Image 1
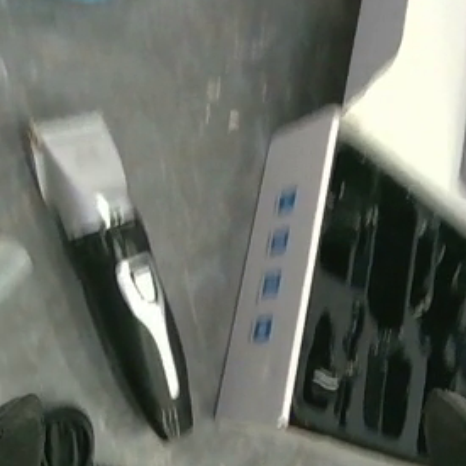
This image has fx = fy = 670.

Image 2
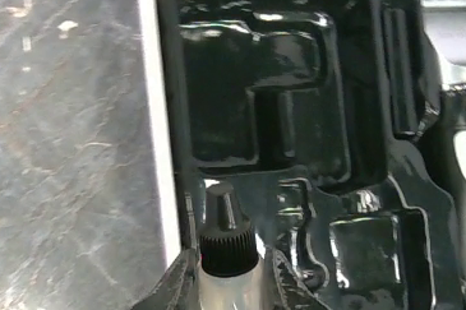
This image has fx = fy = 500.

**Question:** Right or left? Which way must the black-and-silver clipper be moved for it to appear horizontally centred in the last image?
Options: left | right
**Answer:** left

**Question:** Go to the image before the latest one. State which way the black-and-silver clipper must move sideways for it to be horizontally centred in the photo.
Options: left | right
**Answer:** right

